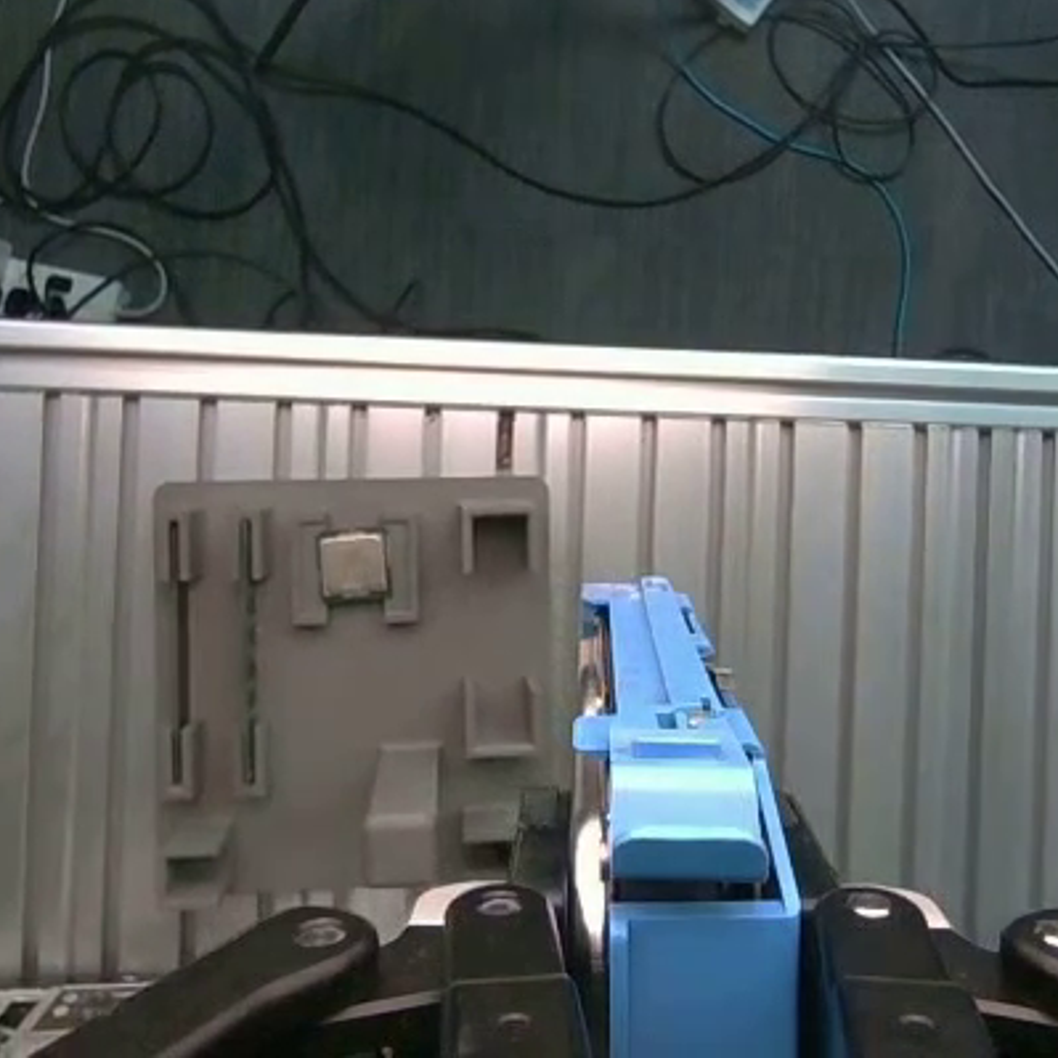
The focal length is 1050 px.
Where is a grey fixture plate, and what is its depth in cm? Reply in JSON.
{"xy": [353, 690], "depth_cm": 55.7}
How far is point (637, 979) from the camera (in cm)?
11.2
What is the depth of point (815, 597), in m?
0.60
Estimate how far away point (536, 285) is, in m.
1.44
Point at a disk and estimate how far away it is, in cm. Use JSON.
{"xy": [592, 847], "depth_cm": 12.5}
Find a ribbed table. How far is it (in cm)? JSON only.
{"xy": [934, 635], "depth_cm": 60.6}
